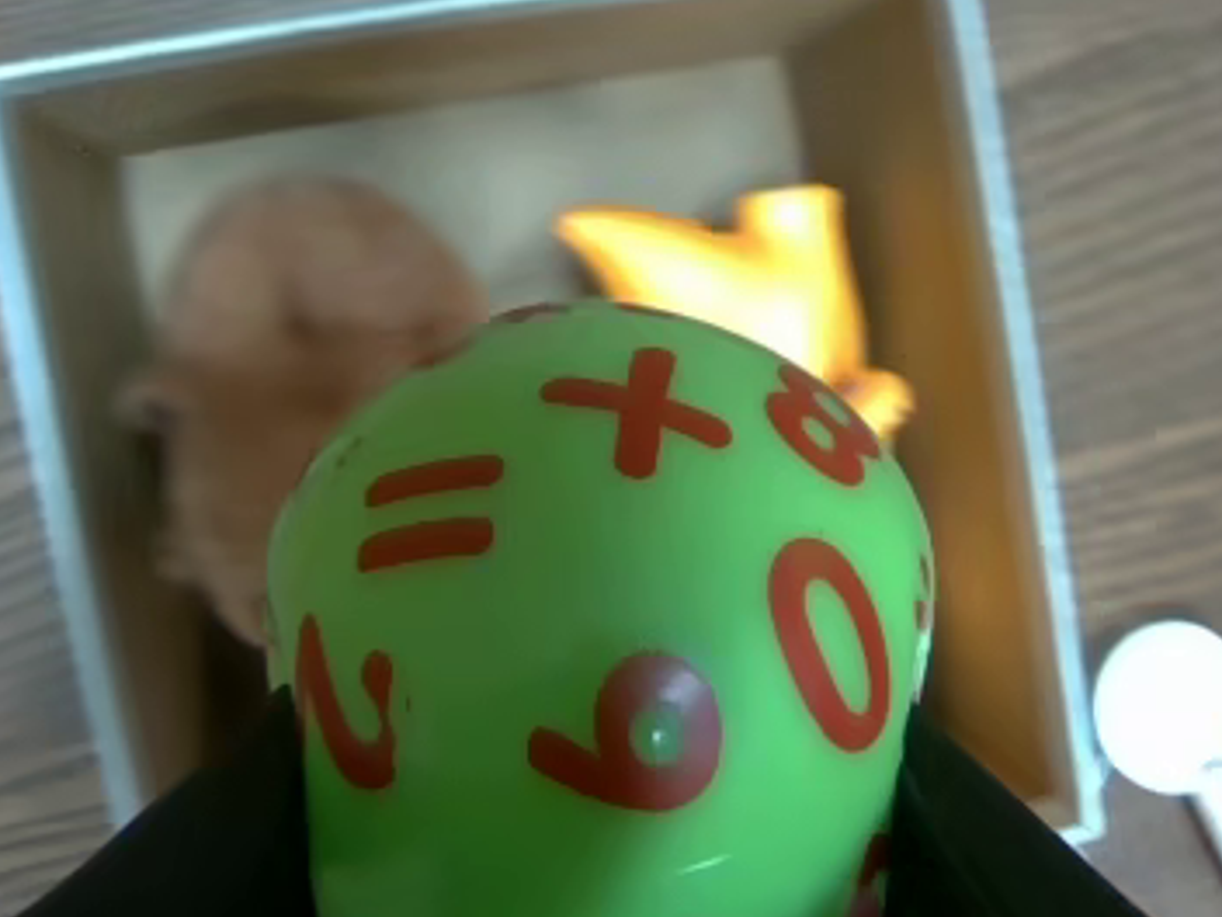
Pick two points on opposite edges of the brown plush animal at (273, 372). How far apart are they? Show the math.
True span ≈ 7.7 cm
Edge pixels: (163, 538), (389, 200)
Apparent span = sqrt((389 - 163)^2 + (538 - 200)^2) = 407 px
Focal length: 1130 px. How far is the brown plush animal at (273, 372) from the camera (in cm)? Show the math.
Depth = focal length * true span / apparent span = 1130 * 7.7 / 407 = 21.4 cm
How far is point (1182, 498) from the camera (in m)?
0.347
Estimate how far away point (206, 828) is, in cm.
6.8
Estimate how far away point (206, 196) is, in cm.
29.4
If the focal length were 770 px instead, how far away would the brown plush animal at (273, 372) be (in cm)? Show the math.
Depth = focal length * true span / apparent span = 770 * 7.7 / 407 = 14.6 cm
